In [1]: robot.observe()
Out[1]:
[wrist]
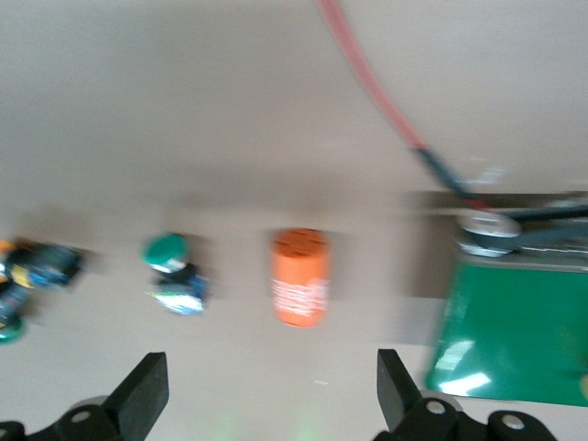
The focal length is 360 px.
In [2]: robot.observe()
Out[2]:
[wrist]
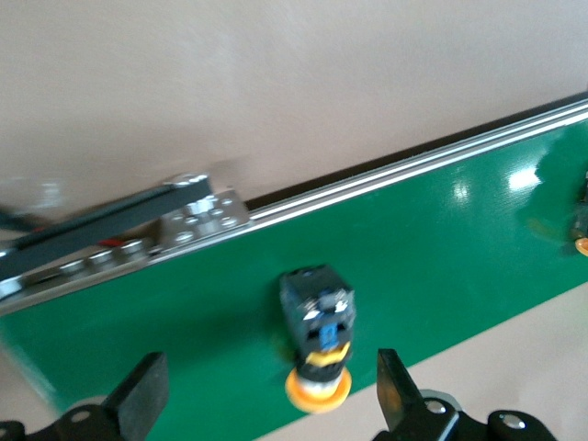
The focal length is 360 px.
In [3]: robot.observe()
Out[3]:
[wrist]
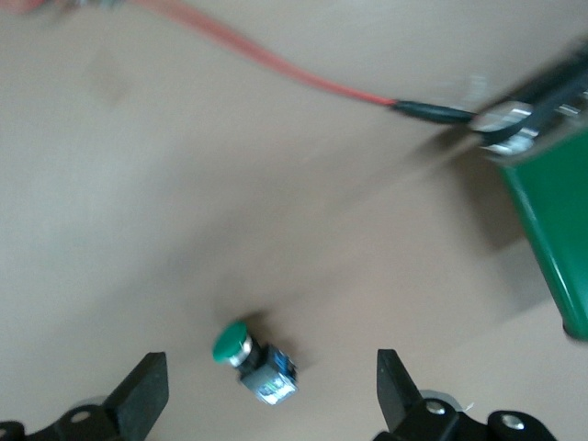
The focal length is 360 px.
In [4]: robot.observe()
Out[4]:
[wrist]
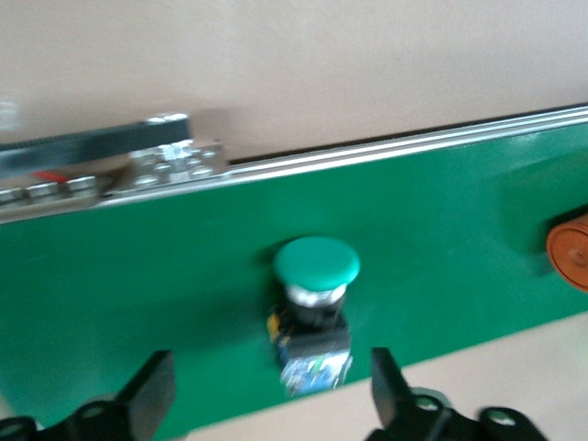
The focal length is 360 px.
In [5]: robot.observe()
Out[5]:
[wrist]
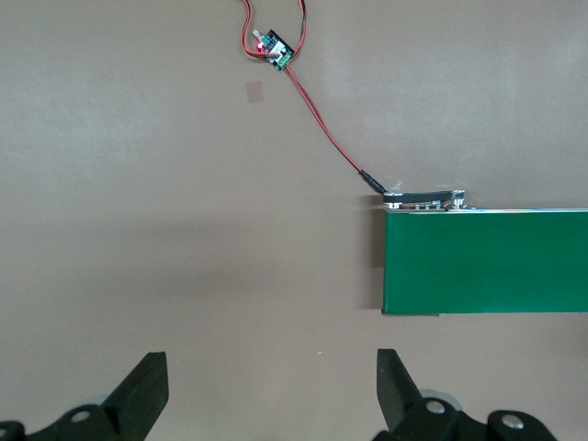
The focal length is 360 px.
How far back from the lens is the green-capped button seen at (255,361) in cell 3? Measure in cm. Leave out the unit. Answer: 30.8
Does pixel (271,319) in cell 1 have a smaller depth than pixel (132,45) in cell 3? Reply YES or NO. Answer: NO
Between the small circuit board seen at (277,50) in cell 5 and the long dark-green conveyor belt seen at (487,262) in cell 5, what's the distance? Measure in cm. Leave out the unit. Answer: 42.5
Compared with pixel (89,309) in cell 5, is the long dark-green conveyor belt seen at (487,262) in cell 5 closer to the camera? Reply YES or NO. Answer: YES
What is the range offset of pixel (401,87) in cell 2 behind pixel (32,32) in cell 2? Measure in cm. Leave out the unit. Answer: 8.0
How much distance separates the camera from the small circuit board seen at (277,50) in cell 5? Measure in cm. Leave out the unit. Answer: 51.0
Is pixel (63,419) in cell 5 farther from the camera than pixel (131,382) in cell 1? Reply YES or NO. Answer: NO
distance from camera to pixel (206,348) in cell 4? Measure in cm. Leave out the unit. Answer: 19.1
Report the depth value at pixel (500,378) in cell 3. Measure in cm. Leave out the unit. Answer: 34.8
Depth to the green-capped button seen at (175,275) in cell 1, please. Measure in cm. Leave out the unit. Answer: 32.5
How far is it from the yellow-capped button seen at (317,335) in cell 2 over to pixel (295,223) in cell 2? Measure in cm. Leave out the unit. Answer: 6.2
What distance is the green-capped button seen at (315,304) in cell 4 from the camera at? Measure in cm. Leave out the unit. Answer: 17.0
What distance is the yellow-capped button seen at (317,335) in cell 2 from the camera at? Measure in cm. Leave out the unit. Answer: 19.3
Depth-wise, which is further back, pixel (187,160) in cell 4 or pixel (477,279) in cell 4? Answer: pixel (477,279) in cell 4
